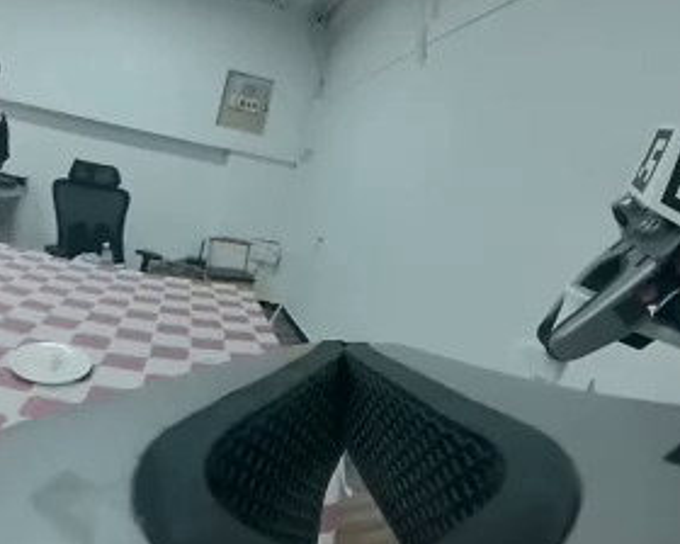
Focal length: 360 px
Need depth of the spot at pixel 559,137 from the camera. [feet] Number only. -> 3.5
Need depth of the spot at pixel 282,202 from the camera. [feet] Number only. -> 11.4
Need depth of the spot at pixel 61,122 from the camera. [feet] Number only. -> 8.4
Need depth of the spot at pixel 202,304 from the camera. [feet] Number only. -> 3.8
